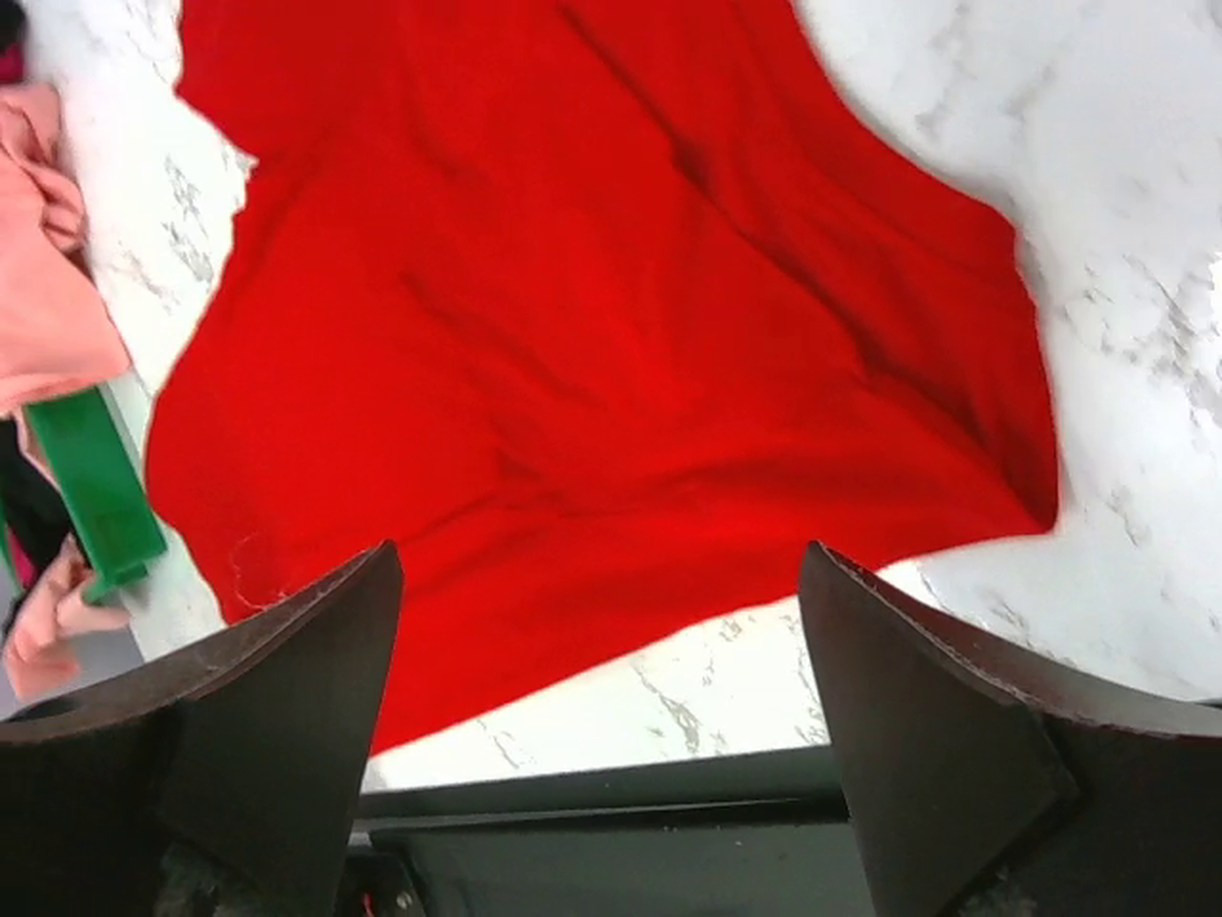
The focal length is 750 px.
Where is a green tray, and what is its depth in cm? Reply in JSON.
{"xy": [73, 430], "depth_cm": 64.7}
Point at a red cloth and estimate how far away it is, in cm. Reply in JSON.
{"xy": [587, 314], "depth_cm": 33.7}
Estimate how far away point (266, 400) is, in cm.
51.3
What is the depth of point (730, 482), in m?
0.317
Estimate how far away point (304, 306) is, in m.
0.460
